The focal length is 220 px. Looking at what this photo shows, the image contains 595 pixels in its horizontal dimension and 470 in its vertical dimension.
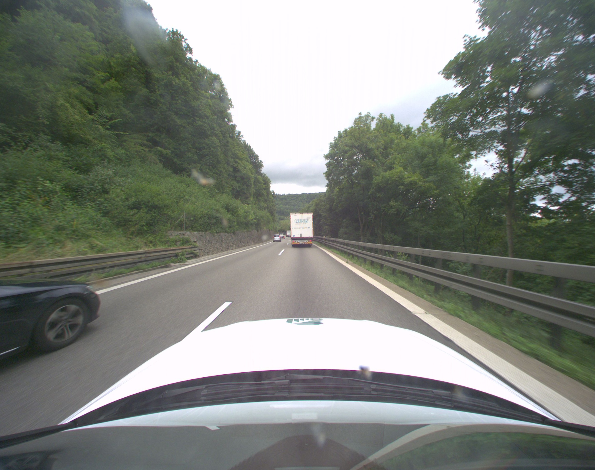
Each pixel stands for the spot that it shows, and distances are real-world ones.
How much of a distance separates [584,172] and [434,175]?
6736mm

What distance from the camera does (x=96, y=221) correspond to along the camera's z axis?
34.7 ft

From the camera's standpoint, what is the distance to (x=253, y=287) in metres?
6.38

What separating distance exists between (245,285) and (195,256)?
908cm

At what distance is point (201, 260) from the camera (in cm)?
1327

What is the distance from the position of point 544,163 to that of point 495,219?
12.2ft

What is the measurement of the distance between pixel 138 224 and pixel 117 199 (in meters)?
1.68

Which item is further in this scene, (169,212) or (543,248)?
(169,212)

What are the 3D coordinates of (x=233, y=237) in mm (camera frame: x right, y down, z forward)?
(-7178, 433, 23564)

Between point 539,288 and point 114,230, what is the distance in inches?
739

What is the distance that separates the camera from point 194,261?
13.1m

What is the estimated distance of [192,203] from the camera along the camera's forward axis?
16.1m

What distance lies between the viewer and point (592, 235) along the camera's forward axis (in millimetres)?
7619

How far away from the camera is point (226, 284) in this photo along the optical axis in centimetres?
679

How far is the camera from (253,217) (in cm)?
3532

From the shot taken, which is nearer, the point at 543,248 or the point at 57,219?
the point at 57,219

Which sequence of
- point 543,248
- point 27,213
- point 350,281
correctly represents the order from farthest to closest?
1. point 543,248
2. point 27,213
3. point 350,281

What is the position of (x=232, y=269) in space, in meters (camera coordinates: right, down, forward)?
(-3.09, 1.57, 9.99)

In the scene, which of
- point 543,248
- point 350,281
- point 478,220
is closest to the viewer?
point 350,281

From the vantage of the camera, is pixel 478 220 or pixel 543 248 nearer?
pixel 543 248

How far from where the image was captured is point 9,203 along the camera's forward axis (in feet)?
26.4

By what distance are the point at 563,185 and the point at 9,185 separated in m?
23.7

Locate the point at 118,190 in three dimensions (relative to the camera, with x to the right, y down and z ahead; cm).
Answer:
(-958, -223, 1165)
